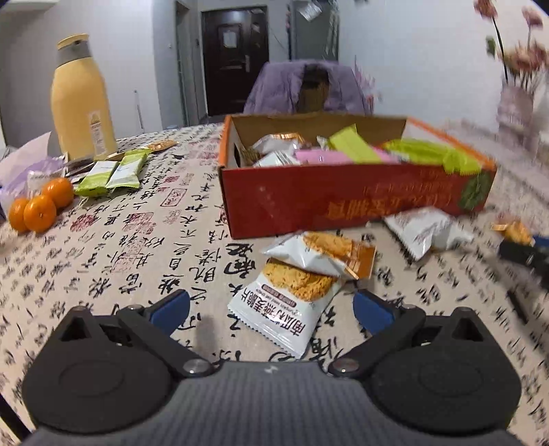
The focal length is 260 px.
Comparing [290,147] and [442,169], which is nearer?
[442,169]

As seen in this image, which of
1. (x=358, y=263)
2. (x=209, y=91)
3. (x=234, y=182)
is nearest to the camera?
(x=358, y=263)

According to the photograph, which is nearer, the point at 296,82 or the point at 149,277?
the point at 149,277

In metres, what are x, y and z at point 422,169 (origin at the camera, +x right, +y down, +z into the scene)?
(0.142, -0.055, 0.207)

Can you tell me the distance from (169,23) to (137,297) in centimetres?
343.0

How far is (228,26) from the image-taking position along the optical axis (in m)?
3.442

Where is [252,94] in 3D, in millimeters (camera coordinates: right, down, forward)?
(-94, -648, 1124)

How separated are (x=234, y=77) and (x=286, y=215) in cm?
472.7

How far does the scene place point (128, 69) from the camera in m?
1.989

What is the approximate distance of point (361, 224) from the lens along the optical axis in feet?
0.791

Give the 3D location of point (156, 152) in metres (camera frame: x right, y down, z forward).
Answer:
(-0.237, -0.156, 0.471)

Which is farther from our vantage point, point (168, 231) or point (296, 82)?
point (296, 82)

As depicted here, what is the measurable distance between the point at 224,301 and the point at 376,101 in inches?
82.56

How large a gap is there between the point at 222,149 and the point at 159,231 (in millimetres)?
106

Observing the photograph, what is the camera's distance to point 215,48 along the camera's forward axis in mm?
3671

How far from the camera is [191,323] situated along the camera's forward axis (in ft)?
0.527

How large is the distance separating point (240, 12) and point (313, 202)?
4909 millimetres

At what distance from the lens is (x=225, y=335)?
154mm

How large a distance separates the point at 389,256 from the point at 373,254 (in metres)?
0.032

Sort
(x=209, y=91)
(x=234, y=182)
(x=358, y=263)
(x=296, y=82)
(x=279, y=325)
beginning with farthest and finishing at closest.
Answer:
1. (x=209, y=91)
2. (x=296, y=82)
3. (x=234, y=182)
4. (x=358, y=263)
5. (x=279, y=325)

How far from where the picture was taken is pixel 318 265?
16.8 cm

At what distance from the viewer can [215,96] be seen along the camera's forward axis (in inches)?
164.85

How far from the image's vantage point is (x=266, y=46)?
3735mm
